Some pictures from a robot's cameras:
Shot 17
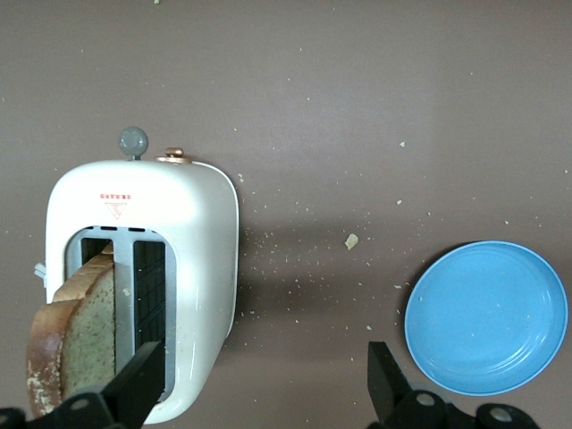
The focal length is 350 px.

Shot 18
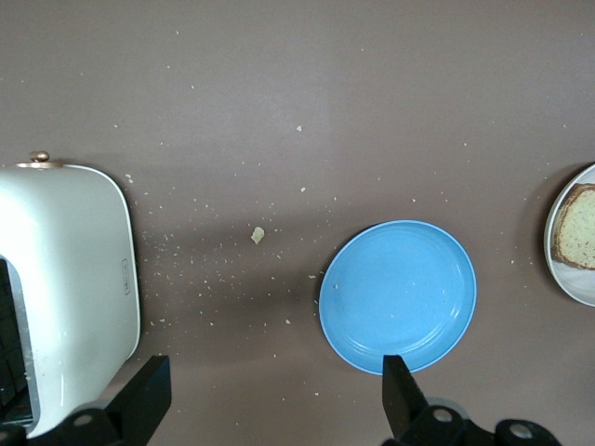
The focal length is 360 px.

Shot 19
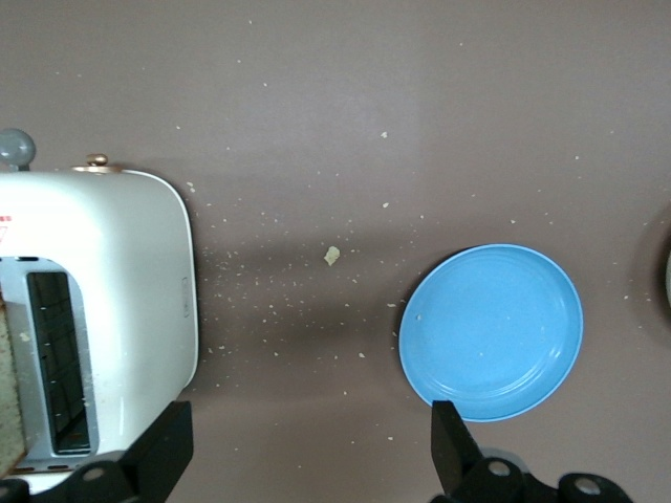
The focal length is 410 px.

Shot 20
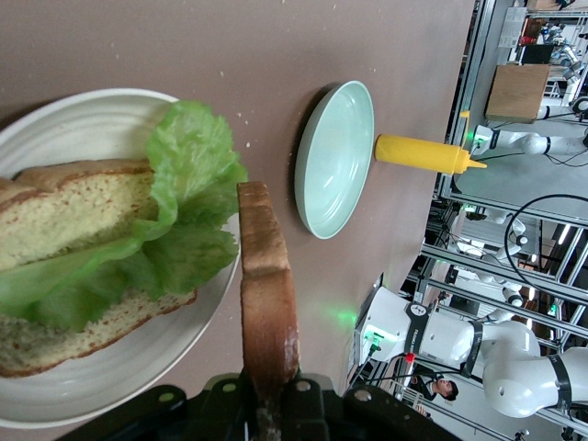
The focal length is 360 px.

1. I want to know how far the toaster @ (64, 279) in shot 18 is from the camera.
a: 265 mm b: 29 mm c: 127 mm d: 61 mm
a
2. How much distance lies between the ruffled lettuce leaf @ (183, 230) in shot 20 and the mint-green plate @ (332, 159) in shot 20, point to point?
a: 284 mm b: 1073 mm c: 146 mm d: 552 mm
a
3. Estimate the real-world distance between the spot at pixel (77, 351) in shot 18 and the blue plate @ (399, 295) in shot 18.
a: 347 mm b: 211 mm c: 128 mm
a
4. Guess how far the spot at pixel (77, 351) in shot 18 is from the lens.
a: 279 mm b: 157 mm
a
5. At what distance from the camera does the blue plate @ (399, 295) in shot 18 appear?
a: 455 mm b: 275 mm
a
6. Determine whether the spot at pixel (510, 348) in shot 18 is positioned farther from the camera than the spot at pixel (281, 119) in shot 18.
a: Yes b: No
a
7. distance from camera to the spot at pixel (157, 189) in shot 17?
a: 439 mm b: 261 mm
b
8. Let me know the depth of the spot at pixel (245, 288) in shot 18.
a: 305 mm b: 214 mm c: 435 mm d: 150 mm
c
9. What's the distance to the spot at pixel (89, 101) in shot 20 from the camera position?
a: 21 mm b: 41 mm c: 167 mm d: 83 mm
c
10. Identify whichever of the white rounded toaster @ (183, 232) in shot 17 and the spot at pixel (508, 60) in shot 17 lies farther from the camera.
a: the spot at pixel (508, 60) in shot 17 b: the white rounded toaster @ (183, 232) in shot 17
a
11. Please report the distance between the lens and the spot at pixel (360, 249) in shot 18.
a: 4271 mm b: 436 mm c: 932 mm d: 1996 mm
b
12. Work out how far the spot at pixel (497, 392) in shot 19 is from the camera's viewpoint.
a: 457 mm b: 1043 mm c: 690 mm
a
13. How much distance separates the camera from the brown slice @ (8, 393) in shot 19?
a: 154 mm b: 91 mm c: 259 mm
c
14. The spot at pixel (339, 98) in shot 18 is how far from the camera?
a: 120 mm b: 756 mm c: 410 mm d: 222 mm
c
